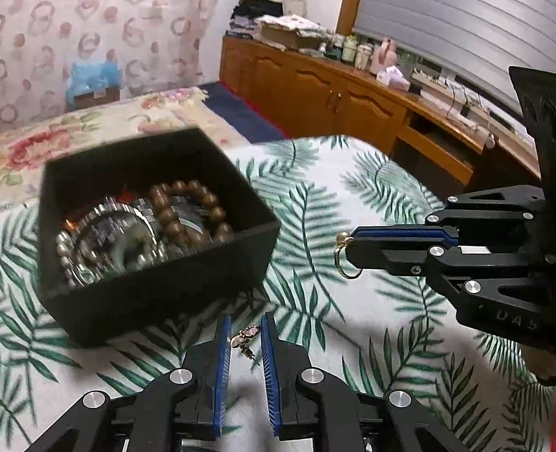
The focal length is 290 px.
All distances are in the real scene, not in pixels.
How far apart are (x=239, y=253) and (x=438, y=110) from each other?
4.759 feet

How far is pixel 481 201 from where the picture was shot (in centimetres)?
14.3

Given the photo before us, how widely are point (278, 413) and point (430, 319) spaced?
0.181 metres

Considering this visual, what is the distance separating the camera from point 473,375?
0.166m

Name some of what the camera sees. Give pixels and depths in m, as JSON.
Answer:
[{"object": "leaf-print cloth", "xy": [339, 195], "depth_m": 0.288}]

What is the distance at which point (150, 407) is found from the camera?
5.8cm

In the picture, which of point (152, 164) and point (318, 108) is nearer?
point (152, 164)

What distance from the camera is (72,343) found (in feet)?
0.410

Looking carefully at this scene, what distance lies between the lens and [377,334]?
17.9cm

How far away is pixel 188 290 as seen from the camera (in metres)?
0.144

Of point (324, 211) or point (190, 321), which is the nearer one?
point (190, 321)

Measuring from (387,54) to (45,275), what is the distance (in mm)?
1675

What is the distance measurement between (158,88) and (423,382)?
7.086 feet

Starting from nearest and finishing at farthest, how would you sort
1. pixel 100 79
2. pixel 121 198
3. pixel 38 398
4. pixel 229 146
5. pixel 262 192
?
pixel 38 398
pixel 121 198
pixel 262 192
pixel 229 146
pixel 100 79

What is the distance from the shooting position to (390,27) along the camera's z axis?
1.361 metres

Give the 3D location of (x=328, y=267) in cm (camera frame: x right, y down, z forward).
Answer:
(3.9, 3.1, 21.4)

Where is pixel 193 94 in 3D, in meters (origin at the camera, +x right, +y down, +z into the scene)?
(-0.388, -0.645, 1.225)

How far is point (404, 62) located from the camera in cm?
129.2
